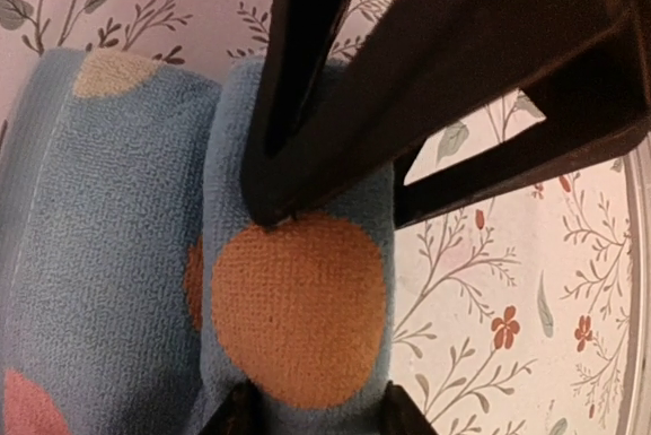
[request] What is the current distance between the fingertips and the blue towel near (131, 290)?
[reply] Approximately 0.057 meters.
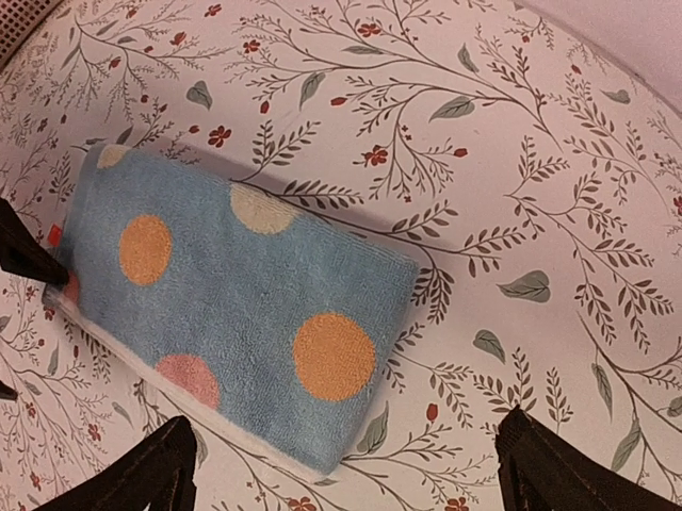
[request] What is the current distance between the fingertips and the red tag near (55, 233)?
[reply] Approximately 0.291 meters.
